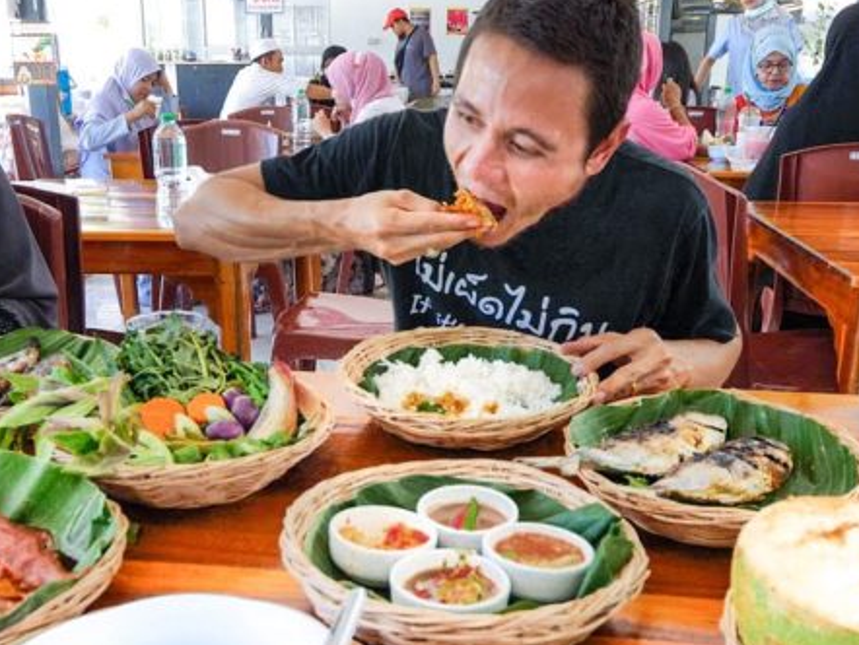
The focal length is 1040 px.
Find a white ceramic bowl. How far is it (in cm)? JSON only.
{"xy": [446, 560], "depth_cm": 68.5}
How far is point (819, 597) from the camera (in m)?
0.53
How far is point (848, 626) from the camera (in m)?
0.51
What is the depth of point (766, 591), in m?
0.54
